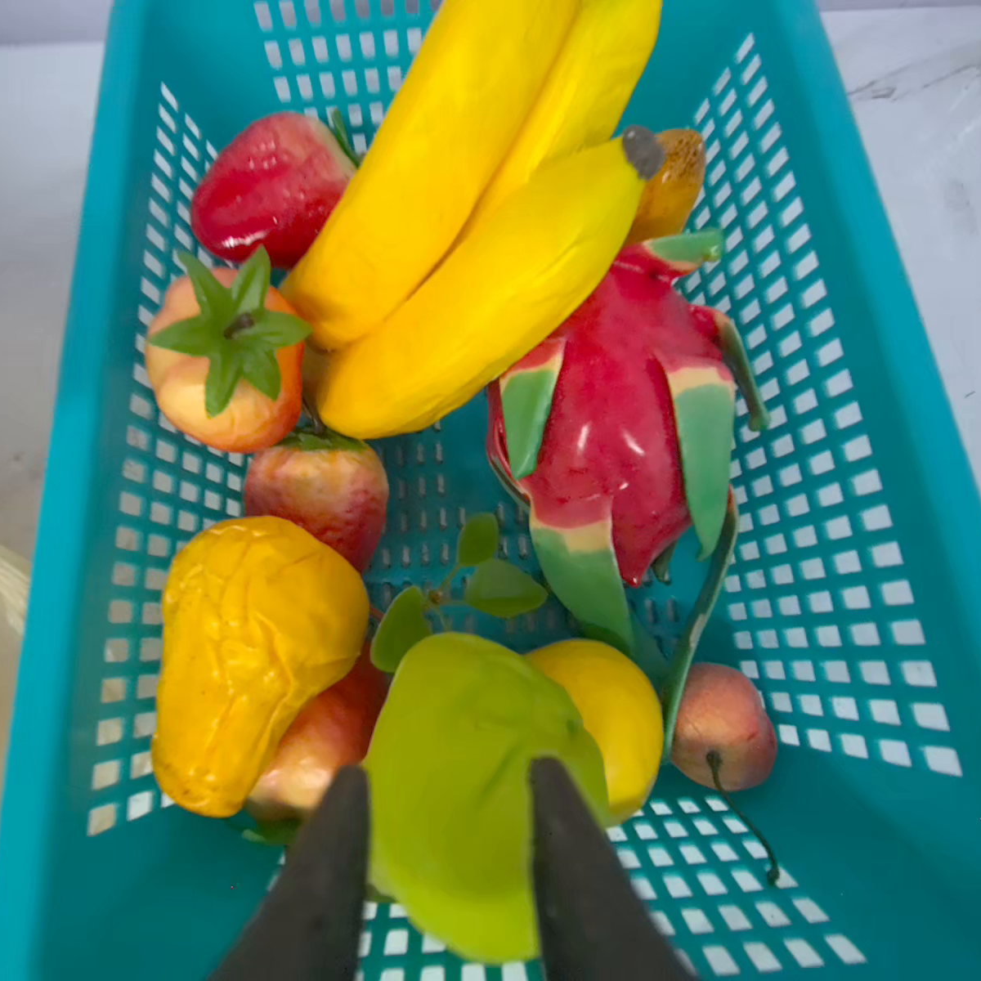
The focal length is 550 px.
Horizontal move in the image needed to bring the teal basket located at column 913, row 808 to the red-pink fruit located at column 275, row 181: left.
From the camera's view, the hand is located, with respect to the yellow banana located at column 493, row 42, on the left.
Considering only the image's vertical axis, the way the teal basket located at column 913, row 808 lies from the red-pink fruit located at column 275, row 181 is down.
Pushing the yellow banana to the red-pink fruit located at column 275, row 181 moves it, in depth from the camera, farther
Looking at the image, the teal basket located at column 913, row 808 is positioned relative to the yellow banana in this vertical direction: down.
